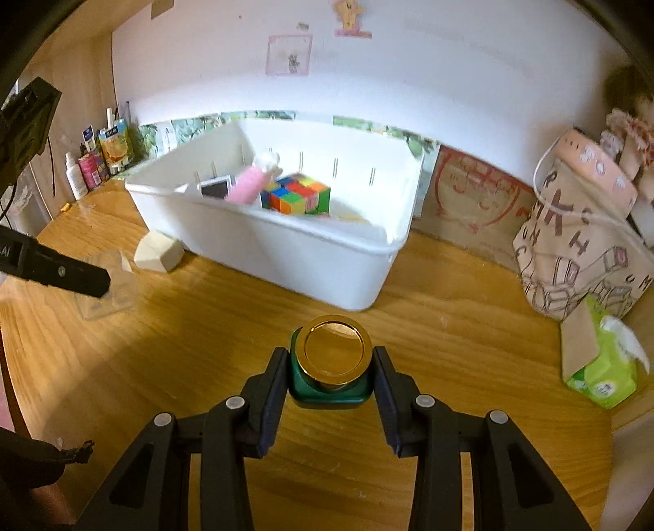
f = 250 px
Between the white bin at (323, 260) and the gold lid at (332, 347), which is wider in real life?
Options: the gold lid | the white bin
the white bin
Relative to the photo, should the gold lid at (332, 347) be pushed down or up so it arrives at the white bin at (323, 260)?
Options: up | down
up
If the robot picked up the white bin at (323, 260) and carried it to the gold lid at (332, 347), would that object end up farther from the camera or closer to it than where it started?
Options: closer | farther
closer
